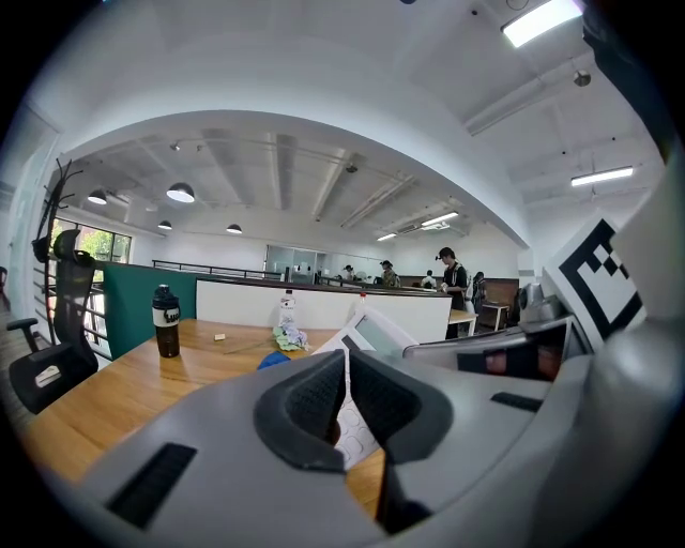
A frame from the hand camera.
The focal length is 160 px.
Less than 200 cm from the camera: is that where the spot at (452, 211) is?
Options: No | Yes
No
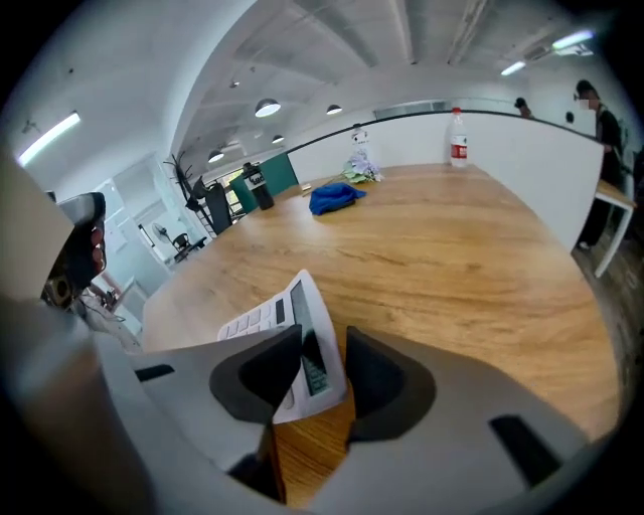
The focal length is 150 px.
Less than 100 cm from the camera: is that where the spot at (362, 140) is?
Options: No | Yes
Yes
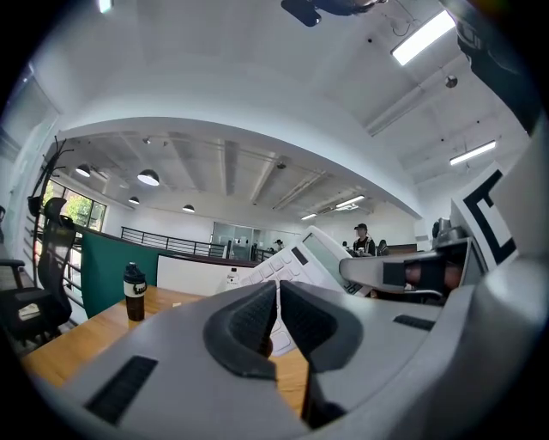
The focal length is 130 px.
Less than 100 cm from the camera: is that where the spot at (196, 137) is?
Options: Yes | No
No
